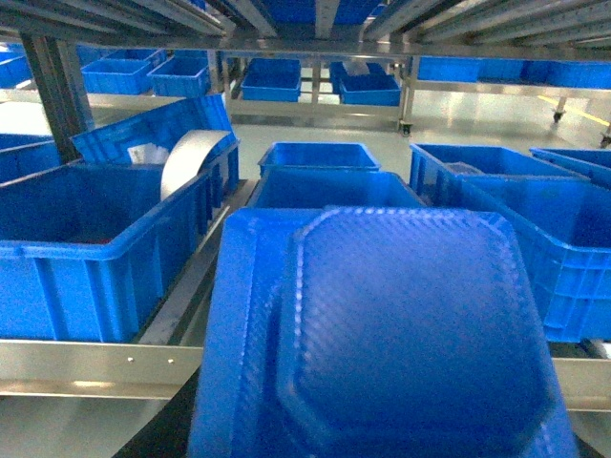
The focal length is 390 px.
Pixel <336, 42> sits 1130 mm from the camera.
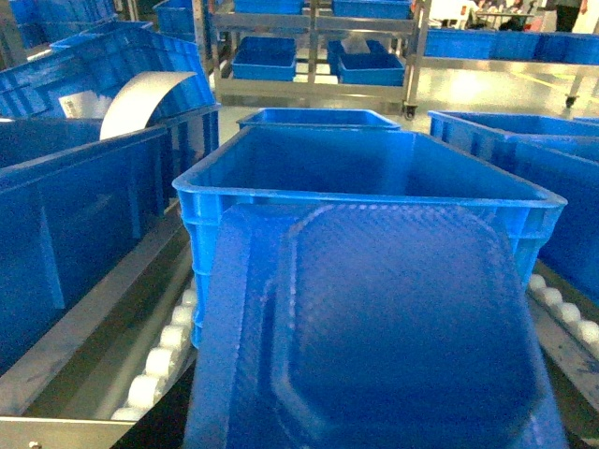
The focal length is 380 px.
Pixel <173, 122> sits 700 mm from the camera.
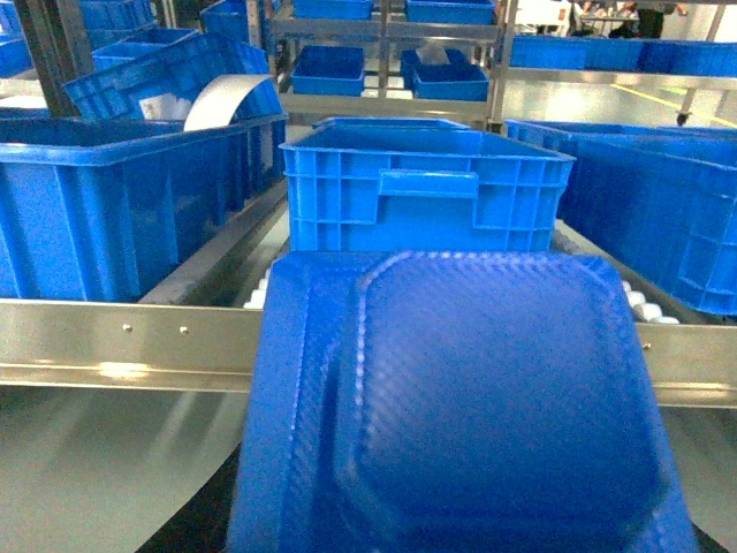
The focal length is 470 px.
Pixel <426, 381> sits 66 mm from the camera.
